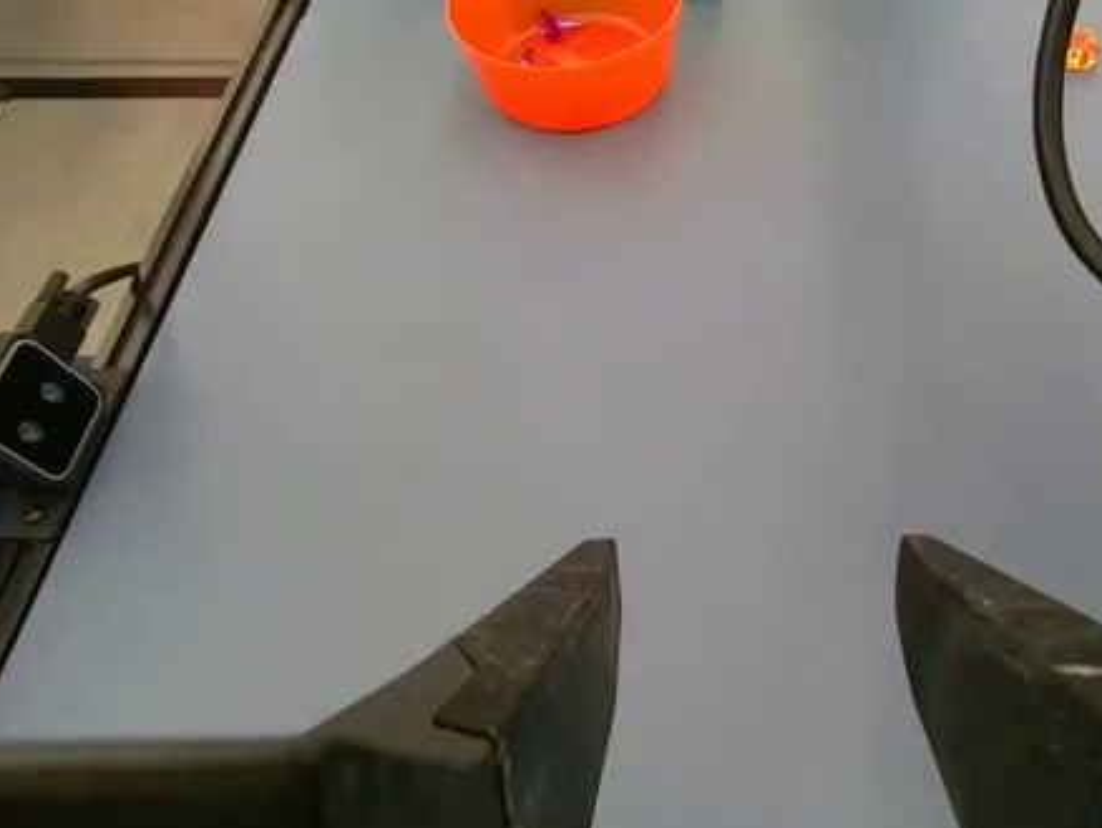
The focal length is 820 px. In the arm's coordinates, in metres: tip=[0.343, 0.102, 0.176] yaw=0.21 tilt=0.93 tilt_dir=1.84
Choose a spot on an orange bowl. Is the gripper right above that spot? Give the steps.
Orange bowl: pixel (567, 89)
Where the gripper would land: (748, 807)
Gap right in the image ~ -0.072 m
Gap up in the image ~ 0.309 m
Image right, in the arm's axes = (cos(yaw), sin(yaw)) = (cos(0.21), sin(0.21)) = (0.978, 0.208)
Image up, in the arm's axes = (-sin(yaw), cos(yaw)) = (-0.208, 0.978)
Move = gap right * image right + gap up * image up = -0.072 * (0.978, 0.208) + 0.309 * (-0.208, 0.978) = (-0.135, 0.287) m
Goal = tip + move = (0.343, 0.102) + (-0.135, 0.287) = (0.208, 0.389) m
Distance to move = sqrt((-0.135)**2 + 0.287**2) = 0.317 m
Lined up (within 0.02 m)? 0.317 >= 0.02, so no
